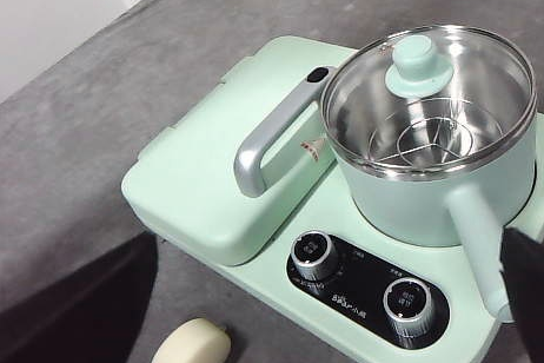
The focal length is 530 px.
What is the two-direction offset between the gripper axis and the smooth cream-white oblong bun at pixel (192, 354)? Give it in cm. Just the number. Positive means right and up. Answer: -10.5, -24.3
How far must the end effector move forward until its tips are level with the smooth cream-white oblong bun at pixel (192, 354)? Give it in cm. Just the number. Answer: 21.2
